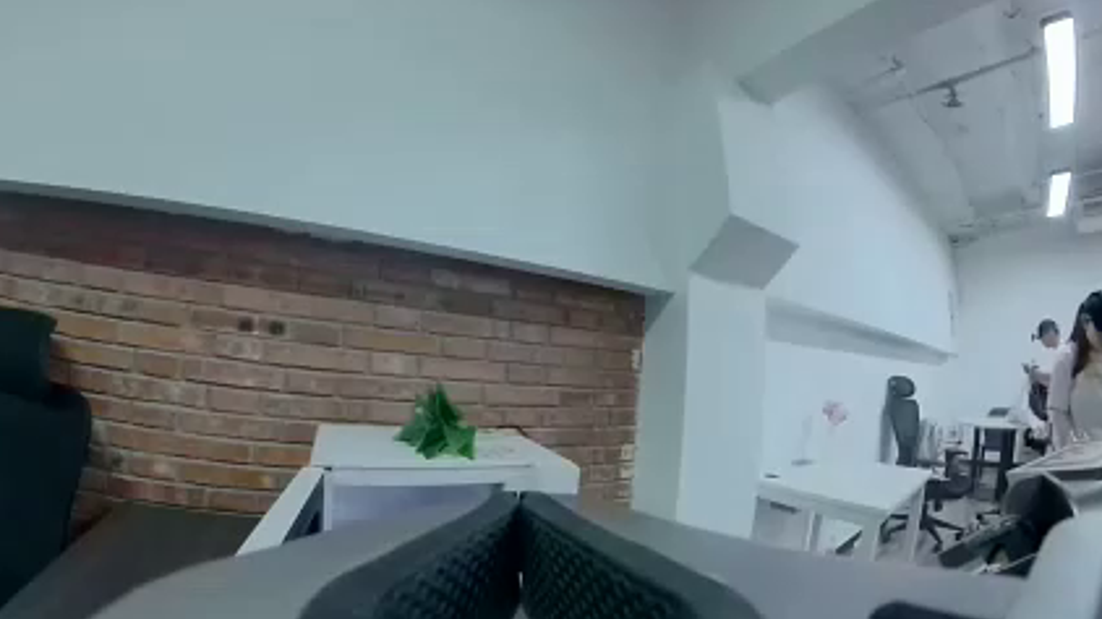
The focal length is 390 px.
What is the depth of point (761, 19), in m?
1.036
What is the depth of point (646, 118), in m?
1.179
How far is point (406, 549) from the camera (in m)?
0.074
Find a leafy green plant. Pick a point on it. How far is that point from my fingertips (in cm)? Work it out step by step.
Where the fingertips would meet: pixel (547, 487), depth: about 11.0 cm
Leafy green plant: pixel (434, 429), depth: about 63.9 cm
Ahead = object depth - fingertip depth = 63.9 - 11.0 = 52.9 cm
Right of the fingertips: about -15.2 cm
Down from the fingertips: about 15.5 cm
Total distance = sqrt(ahead^2 + right^2 + down^2) = sqrt(52.9^2 + (-15.2)^2 + 15.5^2) = 57.2 cm
